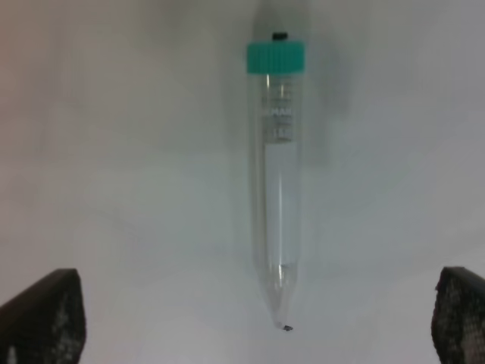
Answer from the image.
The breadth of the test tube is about 0.022 metres.
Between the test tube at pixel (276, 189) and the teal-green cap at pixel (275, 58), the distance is 0.056 metres.
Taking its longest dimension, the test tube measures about 0.130 metres.
